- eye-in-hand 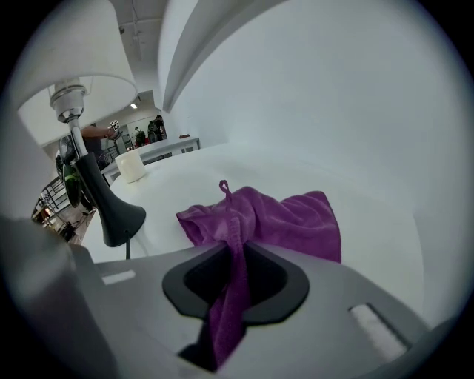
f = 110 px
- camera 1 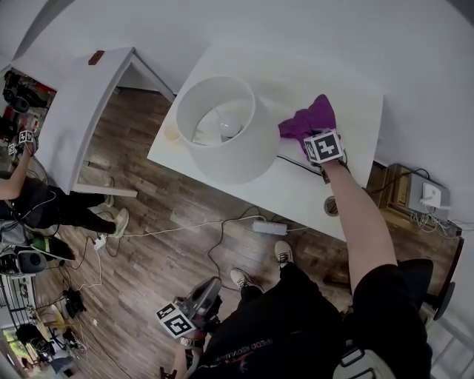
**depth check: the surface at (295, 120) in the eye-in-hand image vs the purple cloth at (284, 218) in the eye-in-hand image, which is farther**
The surface at (295, 120) in the eye-in-hand image.

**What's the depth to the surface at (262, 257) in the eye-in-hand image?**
7.7 cm.

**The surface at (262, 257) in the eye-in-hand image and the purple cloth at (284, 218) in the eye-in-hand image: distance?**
8.0 cm.

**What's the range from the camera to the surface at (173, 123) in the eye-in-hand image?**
184.7 cm.

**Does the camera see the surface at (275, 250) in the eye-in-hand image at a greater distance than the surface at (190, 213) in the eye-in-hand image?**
No.

